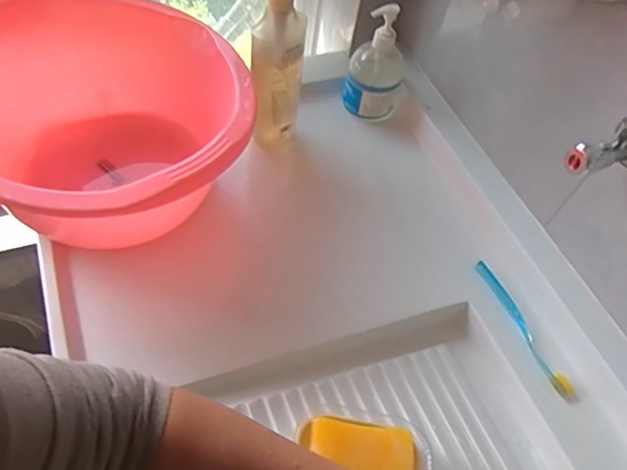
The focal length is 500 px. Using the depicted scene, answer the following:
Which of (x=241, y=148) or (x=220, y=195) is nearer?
(x=241, y=148)

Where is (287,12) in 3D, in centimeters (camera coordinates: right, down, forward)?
(-3.3, -27.1, 64.2)

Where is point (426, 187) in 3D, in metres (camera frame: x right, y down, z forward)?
(0.182, -0.074, 0.839)

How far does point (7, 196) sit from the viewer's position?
17.61 inches

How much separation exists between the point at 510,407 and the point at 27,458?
1.763 feet

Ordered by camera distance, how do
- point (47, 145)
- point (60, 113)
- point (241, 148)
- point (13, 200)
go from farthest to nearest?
point (60, 113), point (47, 145), point (241, 148), point (13, 200)

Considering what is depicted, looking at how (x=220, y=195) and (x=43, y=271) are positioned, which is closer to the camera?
(x=43, y=271)

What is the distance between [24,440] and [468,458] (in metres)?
0.474

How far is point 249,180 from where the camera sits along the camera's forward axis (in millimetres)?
796

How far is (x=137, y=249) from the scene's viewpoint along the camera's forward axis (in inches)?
25.05

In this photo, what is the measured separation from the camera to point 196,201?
641 millimetres

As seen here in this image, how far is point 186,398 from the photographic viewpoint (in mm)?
348

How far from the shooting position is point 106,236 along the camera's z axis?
1.995 feet

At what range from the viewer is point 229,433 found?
1.119 feet

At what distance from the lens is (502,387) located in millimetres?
616

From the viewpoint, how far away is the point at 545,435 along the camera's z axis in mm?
587

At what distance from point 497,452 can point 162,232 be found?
48.2cm

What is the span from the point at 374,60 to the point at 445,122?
0.478ft

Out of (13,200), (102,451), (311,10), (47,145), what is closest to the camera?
(102,451)

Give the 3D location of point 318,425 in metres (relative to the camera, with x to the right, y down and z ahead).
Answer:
(0.005, 0.201, 0.514)

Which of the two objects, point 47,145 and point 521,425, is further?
point 47,145

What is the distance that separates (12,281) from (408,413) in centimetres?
145.3

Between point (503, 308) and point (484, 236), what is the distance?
102 mm
